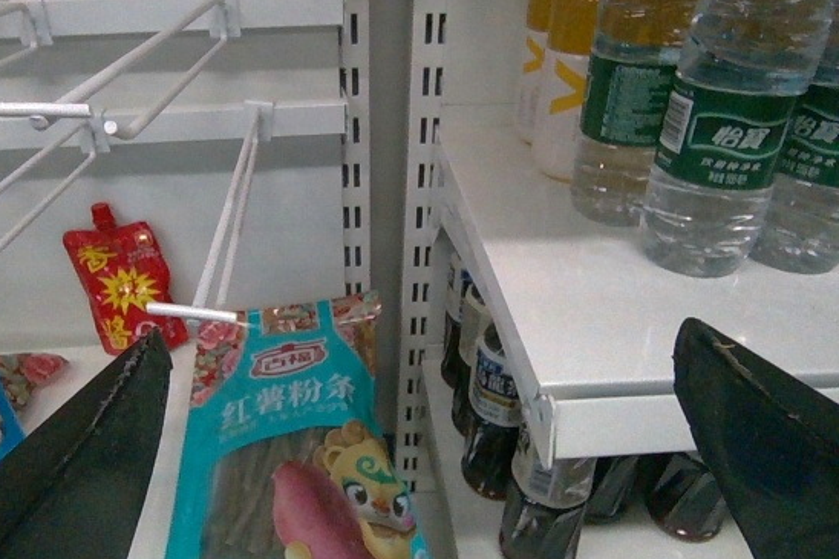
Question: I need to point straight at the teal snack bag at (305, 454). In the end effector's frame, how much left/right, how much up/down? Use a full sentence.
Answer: To center the teal snack bag at (305, 454) on the tool axis, the gripper moves 0.053 m left and 0.341 m down.

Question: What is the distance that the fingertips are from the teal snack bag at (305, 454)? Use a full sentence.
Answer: Measured from the fingertips, the teal snack bag at (305, 454) is 0.429 m away.

